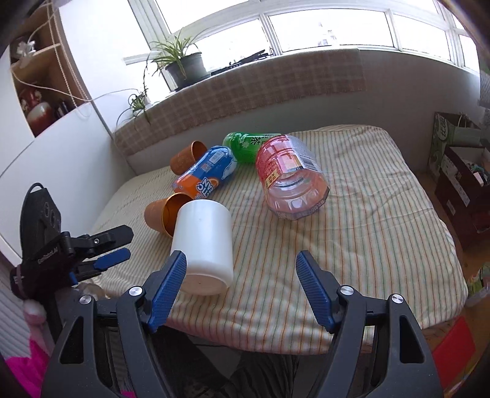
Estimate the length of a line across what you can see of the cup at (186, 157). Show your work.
True size ≈ 9.9 cm
Endpoints: (171, 170), (203, 144)
Size in the image = √((203 - 171)² + (170 - 144)²) = 41 px
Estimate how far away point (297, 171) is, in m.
0.191
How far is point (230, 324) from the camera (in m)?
0.165
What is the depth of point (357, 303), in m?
0.061
